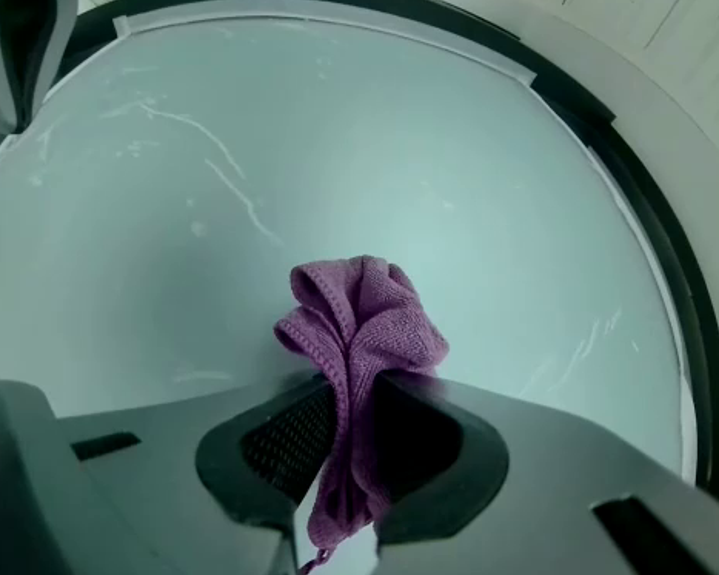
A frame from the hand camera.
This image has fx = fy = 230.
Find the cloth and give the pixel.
(361, 316)
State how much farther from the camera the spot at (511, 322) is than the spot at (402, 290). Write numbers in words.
Five centimetres
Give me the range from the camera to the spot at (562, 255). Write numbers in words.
Twenty centimetres
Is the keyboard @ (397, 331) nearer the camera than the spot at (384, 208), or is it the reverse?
Keyboard not found
